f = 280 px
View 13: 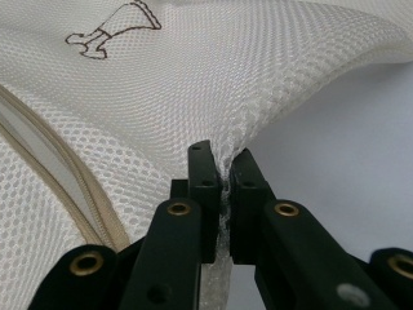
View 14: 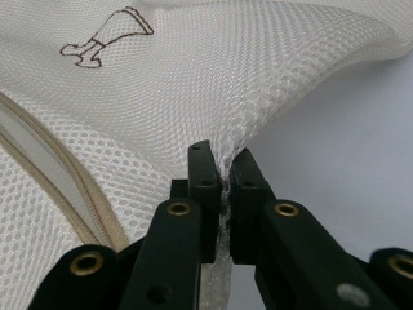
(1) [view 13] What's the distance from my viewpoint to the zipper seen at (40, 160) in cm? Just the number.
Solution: 14.1
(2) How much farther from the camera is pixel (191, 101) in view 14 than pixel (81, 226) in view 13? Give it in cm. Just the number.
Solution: 6.7
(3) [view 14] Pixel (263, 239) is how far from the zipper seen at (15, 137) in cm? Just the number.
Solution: 15.8
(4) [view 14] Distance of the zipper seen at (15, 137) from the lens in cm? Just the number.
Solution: 16.0
